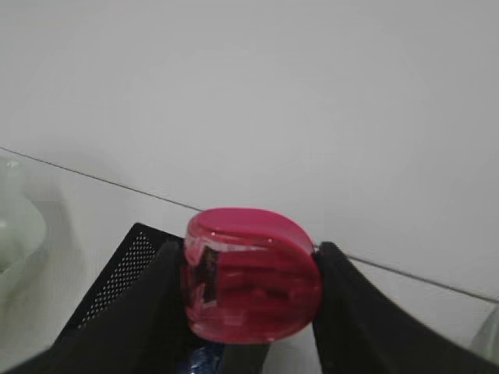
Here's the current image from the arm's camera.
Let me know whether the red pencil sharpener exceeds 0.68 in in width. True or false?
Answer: True.
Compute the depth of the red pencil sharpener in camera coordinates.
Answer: 4.1 in.
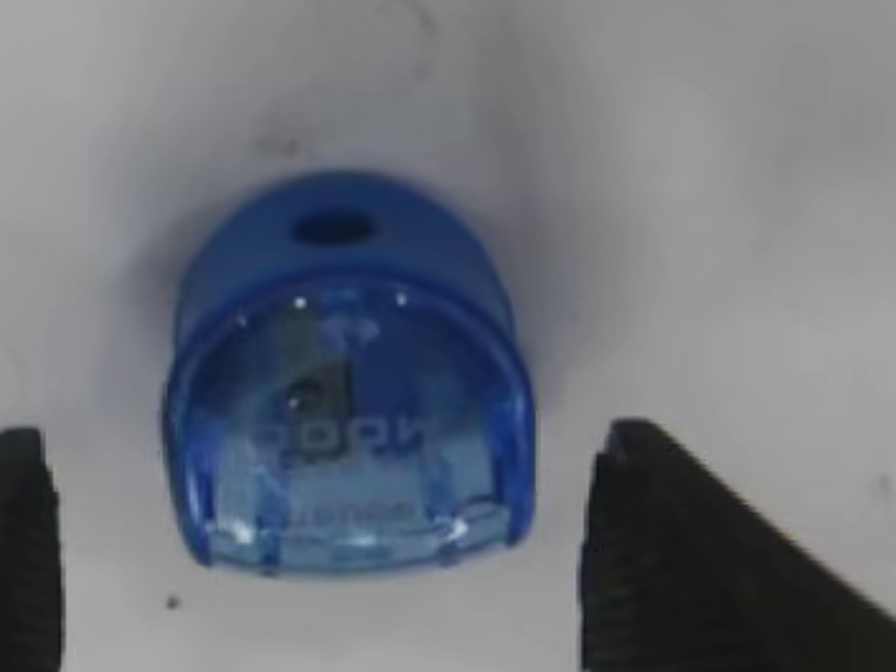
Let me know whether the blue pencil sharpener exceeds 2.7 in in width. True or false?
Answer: False.
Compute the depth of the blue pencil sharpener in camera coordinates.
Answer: 4.5 in.
